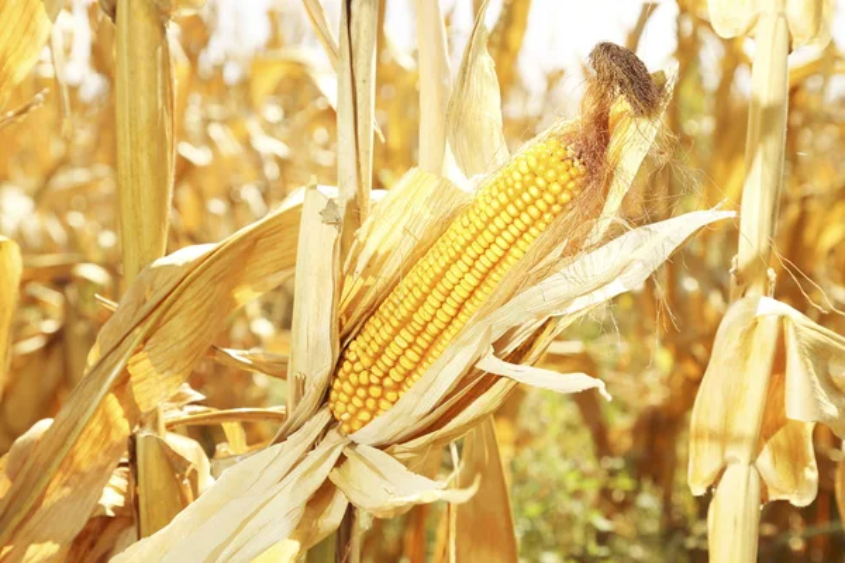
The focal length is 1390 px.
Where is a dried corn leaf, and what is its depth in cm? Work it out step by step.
Location: (314, 308)
Edge pixels: (297, 427), (323, 196)
Apparent size = √((323 − 297)² + (427 − 196)²) = 232 px
True size ≈ 11.5 cm
Depth = focal length × true size / apparent size = 1390 × 11.5 / 232 = 68.9 cm
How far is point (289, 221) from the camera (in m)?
0.76
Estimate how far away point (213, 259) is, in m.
0.74
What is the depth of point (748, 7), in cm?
71.2
